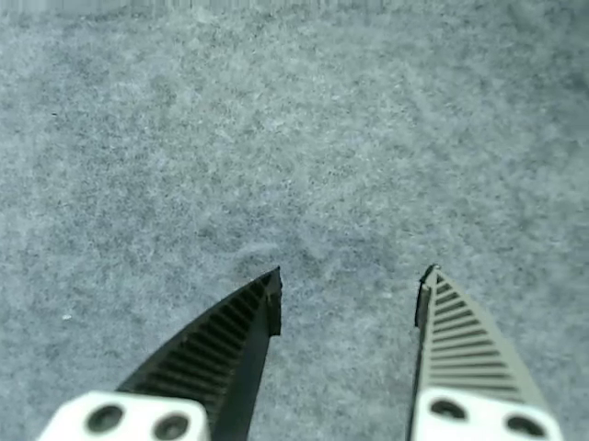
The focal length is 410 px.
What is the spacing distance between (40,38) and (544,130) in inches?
7.63

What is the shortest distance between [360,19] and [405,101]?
0.116ft

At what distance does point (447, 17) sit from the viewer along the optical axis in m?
0.147

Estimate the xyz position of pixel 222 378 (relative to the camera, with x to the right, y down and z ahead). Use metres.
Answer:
(-0.015, 0.034, 0.090)

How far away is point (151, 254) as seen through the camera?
15.1 centimetres

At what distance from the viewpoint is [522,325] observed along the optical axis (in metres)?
0.130

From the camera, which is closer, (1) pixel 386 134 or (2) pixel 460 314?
(2) pixel 460 314

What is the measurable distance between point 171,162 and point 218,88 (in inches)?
1.28

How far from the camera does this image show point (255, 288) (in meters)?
0.122

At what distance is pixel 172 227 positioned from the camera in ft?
0.497

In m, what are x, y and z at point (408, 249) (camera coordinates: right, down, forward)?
(0.039, 0.010, 0.139)

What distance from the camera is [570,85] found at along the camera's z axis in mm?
138

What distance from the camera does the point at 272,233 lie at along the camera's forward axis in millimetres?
146

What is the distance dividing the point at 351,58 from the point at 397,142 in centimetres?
3.5

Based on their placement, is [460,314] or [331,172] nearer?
[460,314]

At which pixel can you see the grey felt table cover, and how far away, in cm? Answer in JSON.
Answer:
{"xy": [294, 139], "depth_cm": 14.9}

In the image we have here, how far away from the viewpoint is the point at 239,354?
0.319 ft
